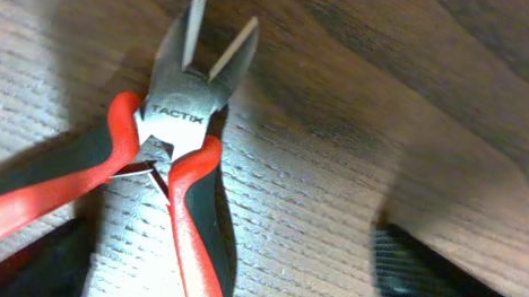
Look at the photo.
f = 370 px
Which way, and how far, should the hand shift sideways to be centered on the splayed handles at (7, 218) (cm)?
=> left 4.9 cm
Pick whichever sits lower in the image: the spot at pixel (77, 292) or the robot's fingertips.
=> the spot at pixel (77, 292)
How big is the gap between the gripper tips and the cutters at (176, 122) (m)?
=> 0.041 m
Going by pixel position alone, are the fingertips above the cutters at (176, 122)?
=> no
